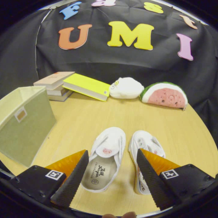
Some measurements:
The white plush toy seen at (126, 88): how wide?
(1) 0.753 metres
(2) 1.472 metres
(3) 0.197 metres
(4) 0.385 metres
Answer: (3)
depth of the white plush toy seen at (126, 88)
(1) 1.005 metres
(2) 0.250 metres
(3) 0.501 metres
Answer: (3)
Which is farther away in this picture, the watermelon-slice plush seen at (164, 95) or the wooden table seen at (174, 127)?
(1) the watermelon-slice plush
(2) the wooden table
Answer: (1)
